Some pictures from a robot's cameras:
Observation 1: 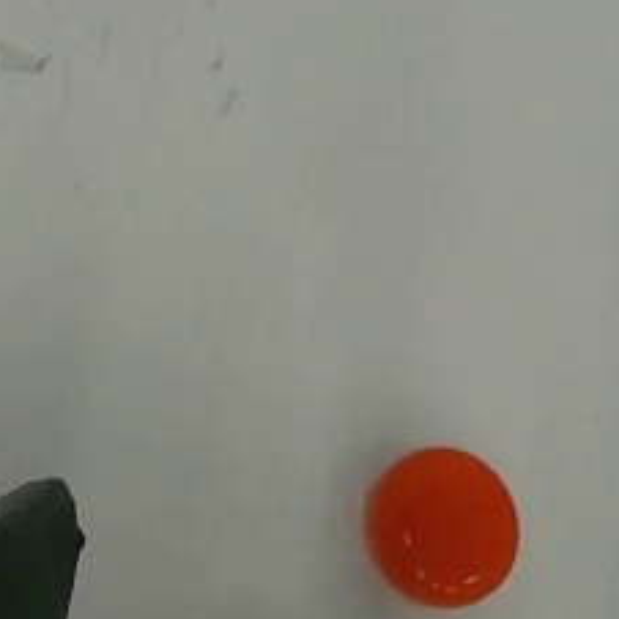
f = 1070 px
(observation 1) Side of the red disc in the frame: right.
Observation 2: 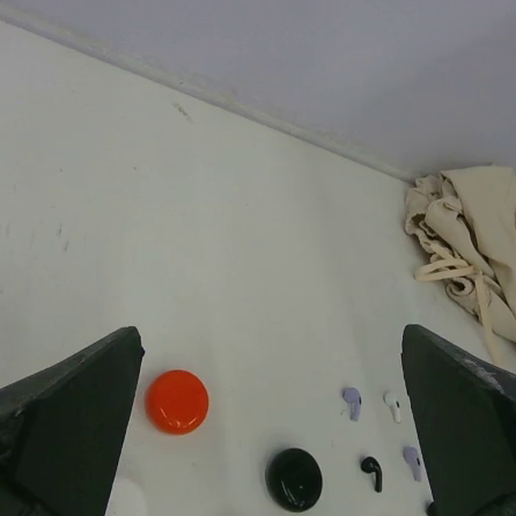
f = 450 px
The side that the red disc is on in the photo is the left.
